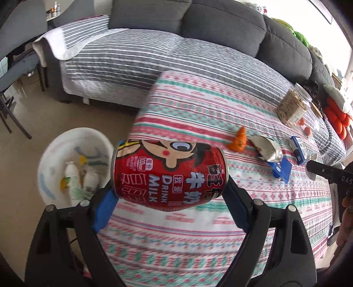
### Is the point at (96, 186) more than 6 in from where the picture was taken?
Yes

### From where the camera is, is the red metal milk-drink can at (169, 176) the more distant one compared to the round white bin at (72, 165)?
No

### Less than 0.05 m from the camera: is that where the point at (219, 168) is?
No

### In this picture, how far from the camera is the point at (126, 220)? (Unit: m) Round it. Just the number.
0.15

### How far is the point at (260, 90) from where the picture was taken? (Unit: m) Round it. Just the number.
0.41

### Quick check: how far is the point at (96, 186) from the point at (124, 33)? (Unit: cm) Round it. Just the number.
77

